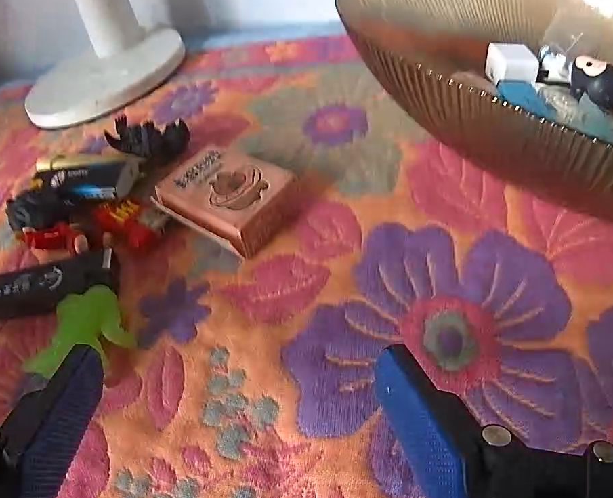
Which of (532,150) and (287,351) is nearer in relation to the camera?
(532,150)

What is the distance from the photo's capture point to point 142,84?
11.20 inches

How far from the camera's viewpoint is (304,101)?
25.9 centimetres

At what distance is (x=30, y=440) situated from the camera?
6.0cm

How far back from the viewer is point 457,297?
0.509 ft

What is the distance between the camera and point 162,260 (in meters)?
0.182

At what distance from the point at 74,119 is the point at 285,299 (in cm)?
23.4

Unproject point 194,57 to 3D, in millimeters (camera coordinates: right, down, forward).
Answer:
(-93, -168, 327)

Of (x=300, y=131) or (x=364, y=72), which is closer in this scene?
(x=300, y=131)

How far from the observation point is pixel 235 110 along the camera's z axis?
0.858 ft

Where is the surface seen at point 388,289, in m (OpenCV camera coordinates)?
(0.032, 0.016, 0.161)

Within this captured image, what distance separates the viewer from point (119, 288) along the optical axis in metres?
0.173

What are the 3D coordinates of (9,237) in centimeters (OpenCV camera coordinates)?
(-17.4, -0.6, 20.2)

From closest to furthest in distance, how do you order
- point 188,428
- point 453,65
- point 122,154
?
point 188,428 < point 122,154 < point 453,65

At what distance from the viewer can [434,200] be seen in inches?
7.48

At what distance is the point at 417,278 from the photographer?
163 mm

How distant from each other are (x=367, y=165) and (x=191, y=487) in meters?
0.166

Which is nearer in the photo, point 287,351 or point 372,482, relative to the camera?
point 372,482

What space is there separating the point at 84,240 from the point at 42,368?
0.064m

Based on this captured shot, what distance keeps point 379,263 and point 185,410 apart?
0.094 m

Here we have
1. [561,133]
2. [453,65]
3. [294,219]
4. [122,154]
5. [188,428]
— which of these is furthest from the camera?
[453,65]

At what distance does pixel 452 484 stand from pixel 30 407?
0.087m

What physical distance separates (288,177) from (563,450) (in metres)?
0.156
